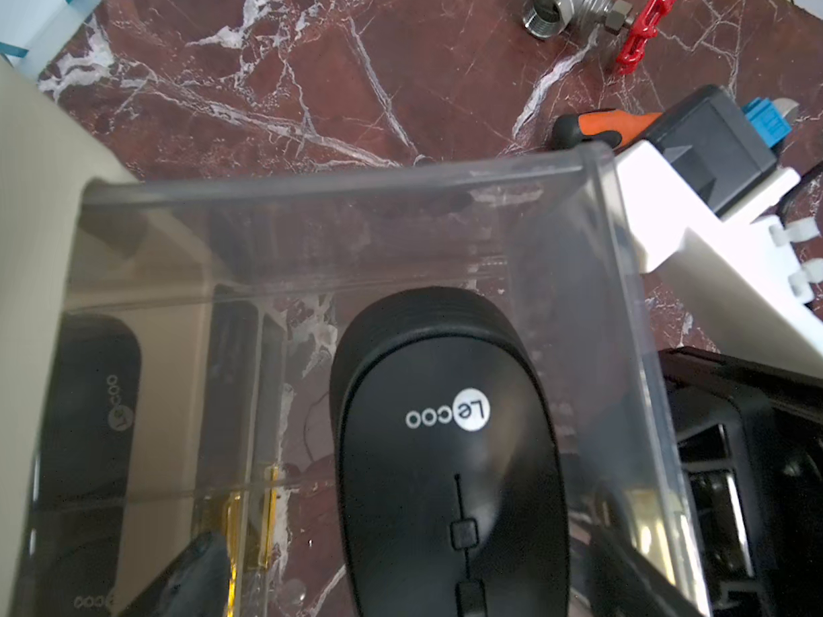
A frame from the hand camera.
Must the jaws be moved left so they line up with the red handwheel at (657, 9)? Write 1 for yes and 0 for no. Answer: 0
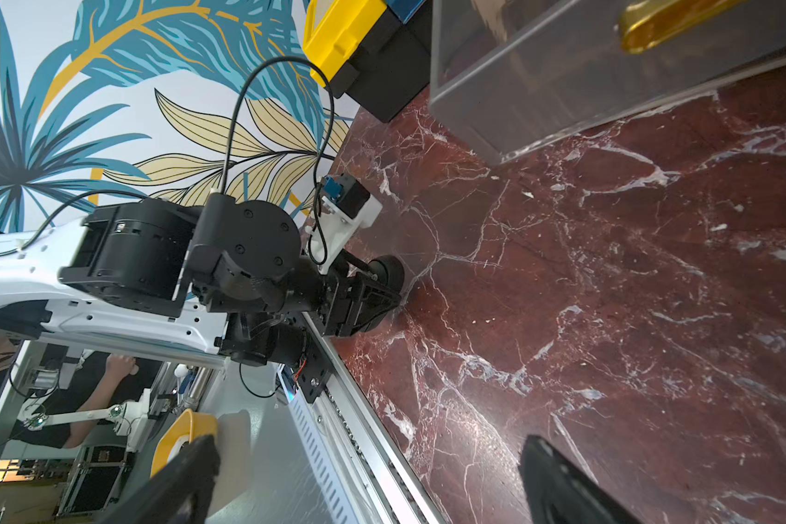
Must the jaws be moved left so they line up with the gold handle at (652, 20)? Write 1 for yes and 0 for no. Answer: 0
